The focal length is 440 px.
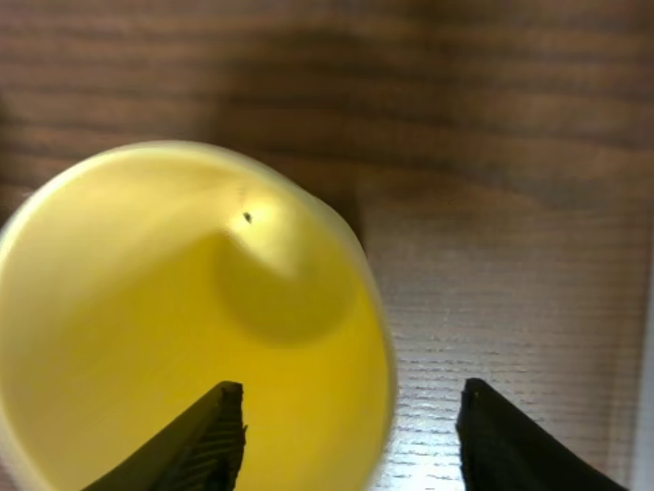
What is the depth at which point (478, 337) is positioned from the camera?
152 millimetres

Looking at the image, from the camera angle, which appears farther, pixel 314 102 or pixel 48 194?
pixel 314 102

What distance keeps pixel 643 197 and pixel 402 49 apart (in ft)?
0.300

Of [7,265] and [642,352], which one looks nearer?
[7,265]

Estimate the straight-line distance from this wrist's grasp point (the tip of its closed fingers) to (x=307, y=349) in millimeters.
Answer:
60

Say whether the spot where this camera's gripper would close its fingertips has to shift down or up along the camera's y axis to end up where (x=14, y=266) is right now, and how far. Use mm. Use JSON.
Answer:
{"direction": "up", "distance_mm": 30}

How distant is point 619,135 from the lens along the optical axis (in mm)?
137

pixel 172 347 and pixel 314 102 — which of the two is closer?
pixel 172 347

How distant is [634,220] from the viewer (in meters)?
0.140

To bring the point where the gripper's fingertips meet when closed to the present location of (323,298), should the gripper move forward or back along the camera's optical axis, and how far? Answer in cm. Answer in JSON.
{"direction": "forward", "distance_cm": 6.0}

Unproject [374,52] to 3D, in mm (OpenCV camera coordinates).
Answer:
(15, -63, 145)

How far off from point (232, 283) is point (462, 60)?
0.107m

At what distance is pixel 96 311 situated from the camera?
0.321 ft

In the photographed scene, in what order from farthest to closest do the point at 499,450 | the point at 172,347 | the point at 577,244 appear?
the point at 577,244 → the point at 172,347 → the point at 499,450

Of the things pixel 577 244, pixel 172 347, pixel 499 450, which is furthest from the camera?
pixel 577 244

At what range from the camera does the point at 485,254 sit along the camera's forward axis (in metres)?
0.148

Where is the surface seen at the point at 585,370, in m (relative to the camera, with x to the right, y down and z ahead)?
(0.089, 0.043, 0.148)

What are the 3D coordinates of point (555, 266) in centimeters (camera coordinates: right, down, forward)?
(7.7, 0.7, 14.5)

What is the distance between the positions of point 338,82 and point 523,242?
8.2 cm

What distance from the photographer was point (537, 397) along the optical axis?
0.152m

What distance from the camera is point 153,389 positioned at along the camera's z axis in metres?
0.108

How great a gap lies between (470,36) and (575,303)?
9.5 centimetres

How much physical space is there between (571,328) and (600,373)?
0.019m

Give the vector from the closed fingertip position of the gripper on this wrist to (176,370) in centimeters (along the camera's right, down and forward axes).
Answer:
(-4.2, -0.1, 2.2)

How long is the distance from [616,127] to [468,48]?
0.054m

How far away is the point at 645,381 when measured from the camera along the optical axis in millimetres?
146

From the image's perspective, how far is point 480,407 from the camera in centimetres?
7.7
